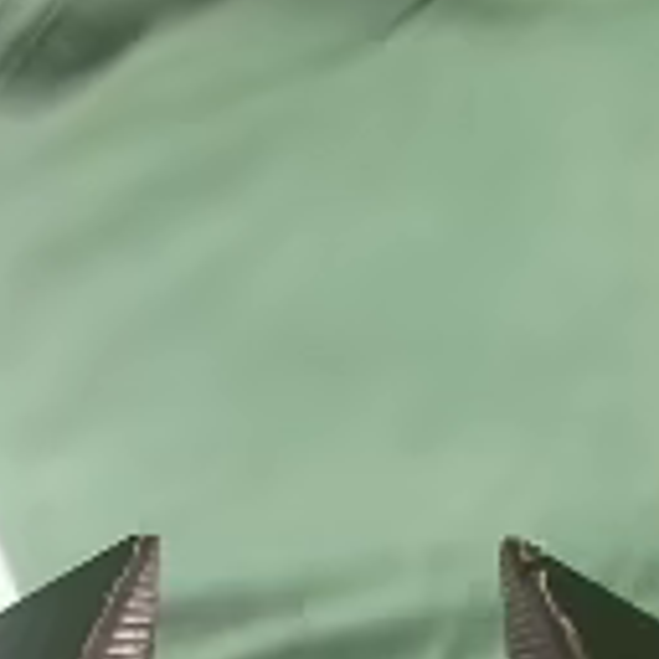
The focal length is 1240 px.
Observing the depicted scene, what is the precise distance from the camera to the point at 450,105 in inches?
9.69

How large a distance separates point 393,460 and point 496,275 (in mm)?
57

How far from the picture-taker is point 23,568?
290 millimetres

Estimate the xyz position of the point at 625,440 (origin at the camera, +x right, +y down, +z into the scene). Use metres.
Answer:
(0.080, 0.030, 0.334)

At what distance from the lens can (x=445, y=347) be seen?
28.9 centimetres

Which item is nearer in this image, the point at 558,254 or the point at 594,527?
the point at 558,254

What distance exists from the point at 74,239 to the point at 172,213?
1.9 centimetres

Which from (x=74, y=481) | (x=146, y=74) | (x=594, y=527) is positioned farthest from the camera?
(x=594, y=527)

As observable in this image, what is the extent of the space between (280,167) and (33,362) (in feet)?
0.212

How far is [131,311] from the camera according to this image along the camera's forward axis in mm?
253

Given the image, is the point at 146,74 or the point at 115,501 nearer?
the point at 146,74

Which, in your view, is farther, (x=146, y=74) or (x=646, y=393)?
(x=646, y=393)

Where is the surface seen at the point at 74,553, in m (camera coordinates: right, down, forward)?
(-0.060, 0.053, 0.291)

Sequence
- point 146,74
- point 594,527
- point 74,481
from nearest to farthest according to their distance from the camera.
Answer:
point 146,74, point 74,481, point 594,527

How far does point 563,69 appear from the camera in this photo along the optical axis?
0.250 metres

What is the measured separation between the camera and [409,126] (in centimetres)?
24.6

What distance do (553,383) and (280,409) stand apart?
0.072m

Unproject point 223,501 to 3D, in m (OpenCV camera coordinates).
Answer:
(-0.025, 0.042, 0.297)

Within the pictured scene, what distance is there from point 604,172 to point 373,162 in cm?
5.6

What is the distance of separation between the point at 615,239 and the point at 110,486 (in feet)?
0.422

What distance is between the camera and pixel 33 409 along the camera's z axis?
0.261m

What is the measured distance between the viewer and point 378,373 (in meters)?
0.286

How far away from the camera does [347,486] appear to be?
30.8 centimetres
